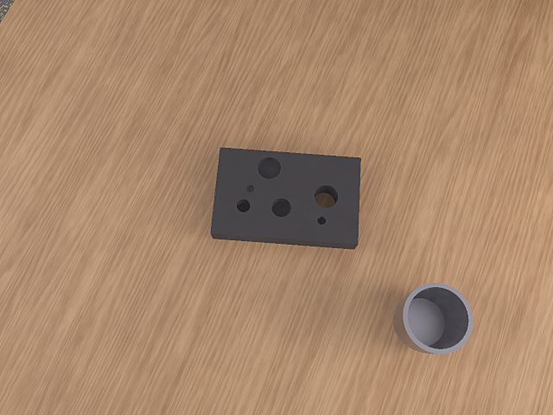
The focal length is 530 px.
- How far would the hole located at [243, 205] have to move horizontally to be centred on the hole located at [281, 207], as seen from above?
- 0.043 meters
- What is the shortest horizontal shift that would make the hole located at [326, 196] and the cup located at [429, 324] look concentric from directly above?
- 0.173 meters
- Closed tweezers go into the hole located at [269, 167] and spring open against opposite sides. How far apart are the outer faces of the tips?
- 0.027 meters
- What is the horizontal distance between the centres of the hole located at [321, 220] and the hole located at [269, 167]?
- 0.086 meters
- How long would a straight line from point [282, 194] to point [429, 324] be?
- 0.218 meters
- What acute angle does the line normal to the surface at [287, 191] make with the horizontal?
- 90 degrees
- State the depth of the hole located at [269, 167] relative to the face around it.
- 0.010 meters
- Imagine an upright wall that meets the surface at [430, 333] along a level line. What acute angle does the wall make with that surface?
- 90 degrees
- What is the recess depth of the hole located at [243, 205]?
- 0.013 meters
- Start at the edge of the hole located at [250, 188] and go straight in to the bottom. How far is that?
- 0.004 meters
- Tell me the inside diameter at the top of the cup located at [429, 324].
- 0.061 meters
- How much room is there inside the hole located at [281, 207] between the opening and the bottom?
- 0.012 meters
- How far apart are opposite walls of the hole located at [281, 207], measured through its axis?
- 0.022 meters
